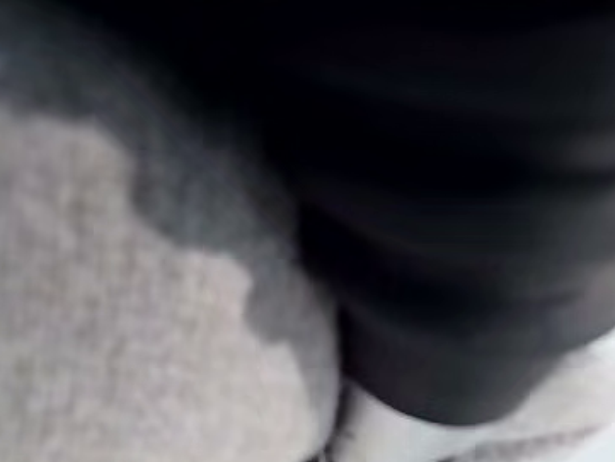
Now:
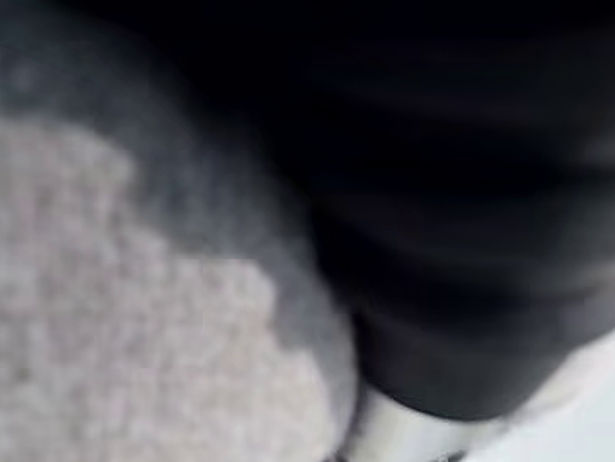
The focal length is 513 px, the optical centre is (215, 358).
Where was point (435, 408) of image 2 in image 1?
on the gripper
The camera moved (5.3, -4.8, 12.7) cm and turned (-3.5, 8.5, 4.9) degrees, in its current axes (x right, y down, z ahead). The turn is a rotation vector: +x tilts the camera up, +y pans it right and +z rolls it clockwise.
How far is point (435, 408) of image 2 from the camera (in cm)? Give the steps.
In image 1: it moves with the camera, so can't triangulate
Estimated depth ≈ 7.0 cm
